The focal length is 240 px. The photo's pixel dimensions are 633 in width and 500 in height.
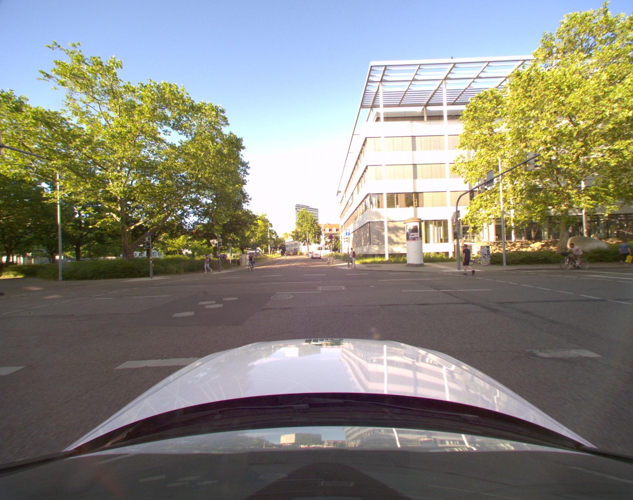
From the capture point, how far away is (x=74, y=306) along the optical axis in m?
7.88

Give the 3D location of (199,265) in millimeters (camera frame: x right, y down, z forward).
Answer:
(-11299, 1533, 22017)

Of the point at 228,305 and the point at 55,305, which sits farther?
the point at 55,305

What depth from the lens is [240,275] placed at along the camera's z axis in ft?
58.5

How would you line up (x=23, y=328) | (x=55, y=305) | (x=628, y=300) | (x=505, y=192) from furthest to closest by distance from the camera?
(x=505, y=192)
(x=55, y=305)
(x=628, y=300)
(x=23, y=328)

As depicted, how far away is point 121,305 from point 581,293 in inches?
580

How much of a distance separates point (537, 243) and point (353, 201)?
28.1 m

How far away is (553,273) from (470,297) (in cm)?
1039

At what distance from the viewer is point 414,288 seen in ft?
30.0

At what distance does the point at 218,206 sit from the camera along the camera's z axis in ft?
86.0

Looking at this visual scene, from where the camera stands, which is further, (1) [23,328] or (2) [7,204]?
(2) [7,204]

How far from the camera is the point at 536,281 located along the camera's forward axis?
10235 mm

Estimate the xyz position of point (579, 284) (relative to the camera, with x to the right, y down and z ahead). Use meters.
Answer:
(9.92, 1.36, 9.09)

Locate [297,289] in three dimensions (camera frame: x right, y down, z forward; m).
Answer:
(-0.97, 1.65, 9.71)

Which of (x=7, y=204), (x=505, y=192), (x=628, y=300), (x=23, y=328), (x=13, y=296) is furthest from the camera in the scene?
(x=7, y=204)

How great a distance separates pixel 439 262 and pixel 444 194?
12661 mm

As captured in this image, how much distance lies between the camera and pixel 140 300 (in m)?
8.57

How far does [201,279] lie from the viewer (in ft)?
52.8

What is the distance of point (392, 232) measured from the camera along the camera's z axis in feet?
103

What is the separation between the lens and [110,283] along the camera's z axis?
54.8 feet

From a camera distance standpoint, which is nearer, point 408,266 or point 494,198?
point 408,266

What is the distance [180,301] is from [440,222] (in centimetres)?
3447

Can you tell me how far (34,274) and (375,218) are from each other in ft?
125
